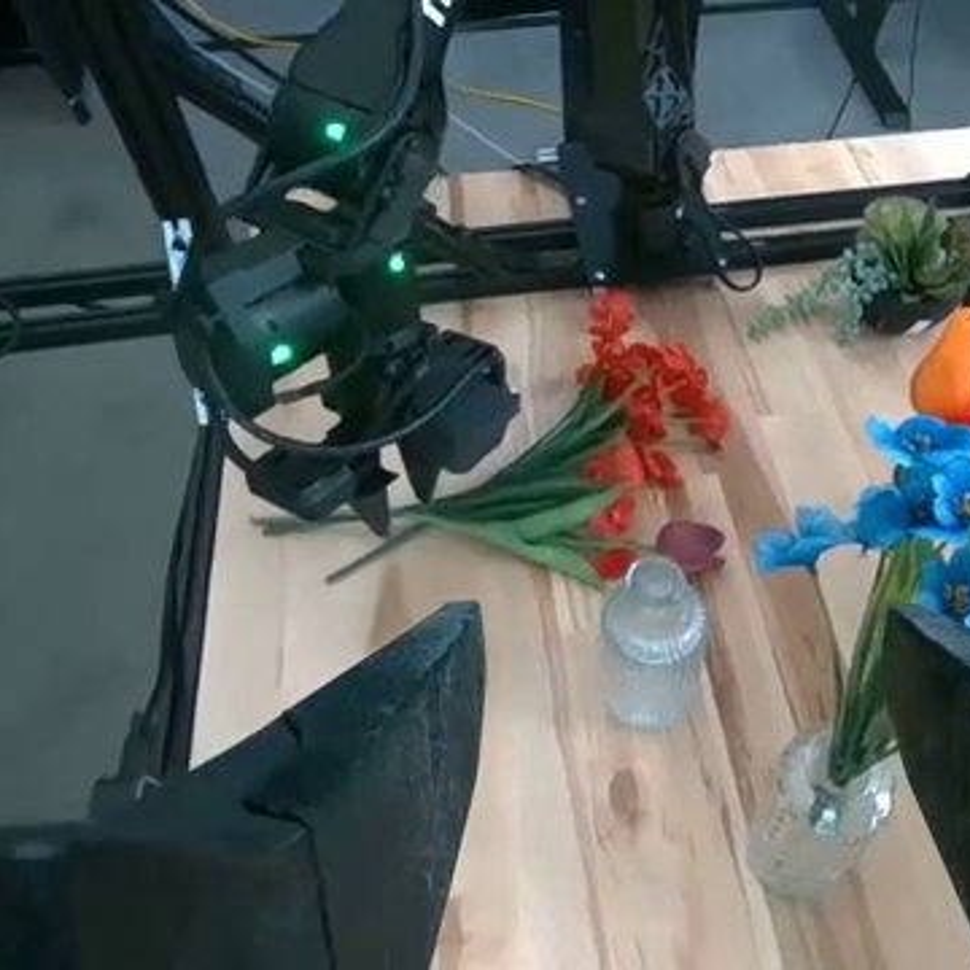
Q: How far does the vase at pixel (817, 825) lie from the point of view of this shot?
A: Roughly 39.3 cm.
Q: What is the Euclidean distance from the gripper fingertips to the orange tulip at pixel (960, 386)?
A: Roughly 22.0 cm.
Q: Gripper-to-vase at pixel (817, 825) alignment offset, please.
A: 7.9 cm to the right, 22.7 cm down.
